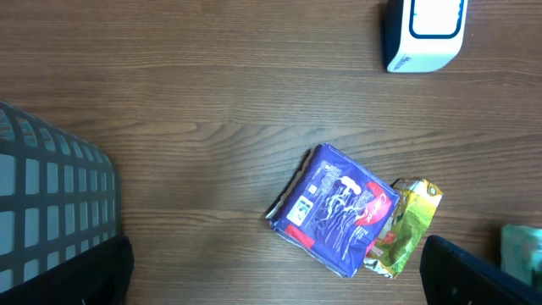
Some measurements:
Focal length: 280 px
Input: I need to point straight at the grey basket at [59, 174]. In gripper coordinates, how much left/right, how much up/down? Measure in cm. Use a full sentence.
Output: Aligning the claw with the grey basket at [59, 174] in the tool frame takes 18.2 cm left and 4.7 cm down.
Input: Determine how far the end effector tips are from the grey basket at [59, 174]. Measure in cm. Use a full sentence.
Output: Right now, the grey basket at [59, 174] is 22.8 cm from the gripper tips.
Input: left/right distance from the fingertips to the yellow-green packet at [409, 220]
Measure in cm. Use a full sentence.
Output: Compared with the fingertips, the yellow-green packet at [409, 220] sits off to the side by 17.7 cm right.
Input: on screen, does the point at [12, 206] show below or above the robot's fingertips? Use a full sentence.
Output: In the photo, the point at [12, 206] is above the robot's fingertips.
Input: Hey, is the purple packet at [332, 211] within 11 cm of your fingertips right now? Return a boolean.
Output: false
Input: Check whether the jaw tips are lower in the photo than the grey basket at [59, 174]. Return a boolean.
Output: True.
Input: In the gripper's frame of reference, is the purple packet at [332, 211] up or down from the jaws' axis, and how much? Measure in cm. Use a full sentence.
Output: The TCP, moving up or down in the gripper's own frame to center on the purple packet at [332, 211], needs to go 14.2 cm down.
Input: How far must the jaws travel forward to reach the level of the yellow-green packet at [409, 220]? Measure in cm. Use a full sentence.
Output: Looking down the gripper's axis, the fingertips are behind the yellow-green packet at [409, 220] by 20.9 cm.
